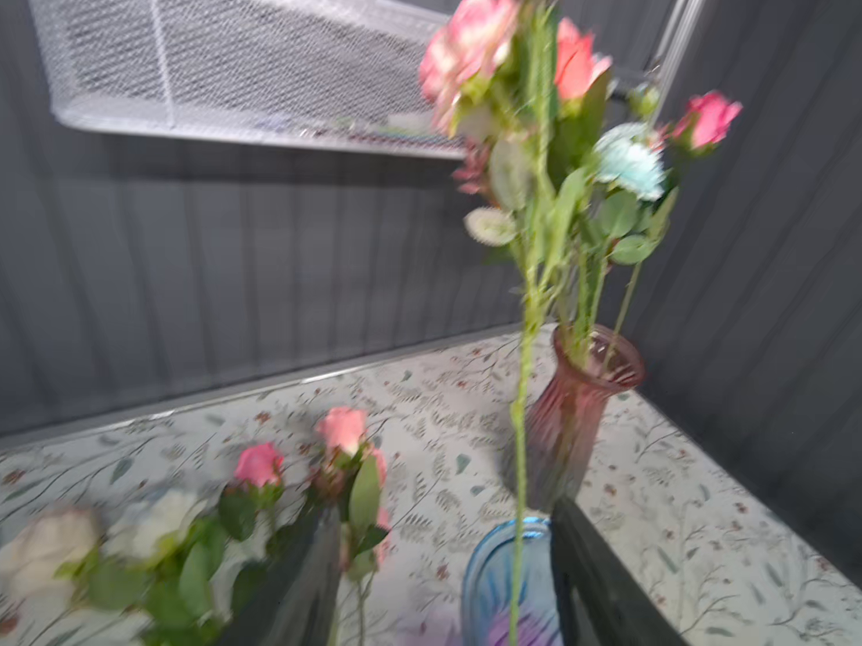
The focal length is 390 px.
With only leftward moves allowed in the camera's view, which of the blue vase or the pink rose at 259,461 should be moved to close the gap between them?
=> the blue vase
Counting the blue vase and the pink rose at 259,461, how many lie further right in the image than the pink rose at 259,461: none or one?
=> one
